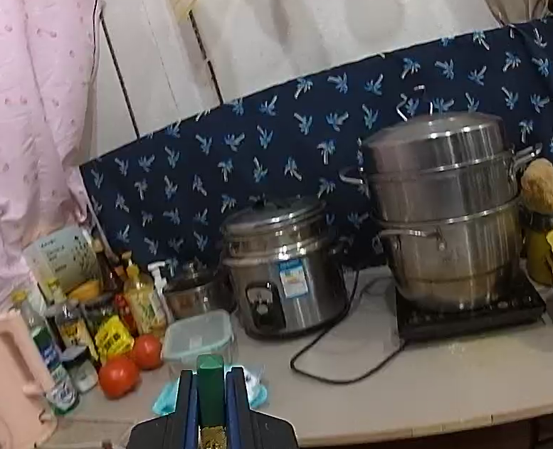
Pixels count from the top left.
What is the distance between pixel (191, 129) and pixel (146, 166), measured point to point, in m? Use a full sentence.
Between pixel (191, 129) and pixel (146, 166), the distance is 0.174 m.
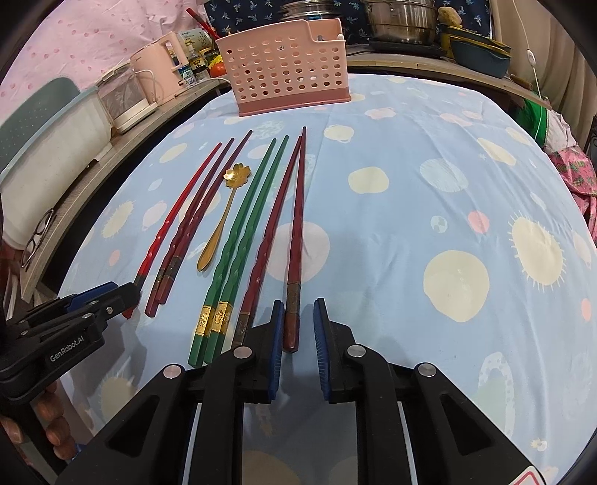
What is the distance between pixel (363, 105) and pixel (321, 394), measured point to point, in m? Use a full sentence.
Between pixel (363, 105) and pixel (321, 394), the distance is 0.342 m.
